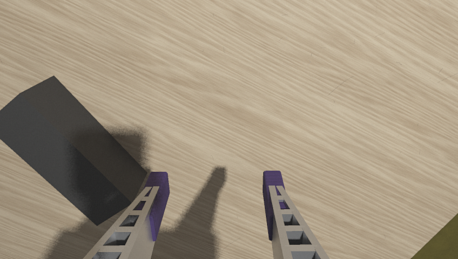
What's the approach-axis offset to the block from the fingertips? roughly 2.4 inches
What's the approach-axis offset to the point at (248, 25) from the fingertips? roughly 3.9 inches
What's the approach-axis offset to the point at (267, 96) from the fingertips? roughly 3.9 inches
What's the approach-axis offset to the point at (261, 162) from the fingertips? roughly 3.9 inches
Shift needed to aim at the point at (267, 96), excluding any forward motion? right: 1.4 inches, up: 0.4 inches
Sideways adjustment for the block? left: 4.1 inches
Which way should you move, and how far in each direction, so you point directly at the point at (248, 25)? right: 0.7 inches, up: 2.5 inches
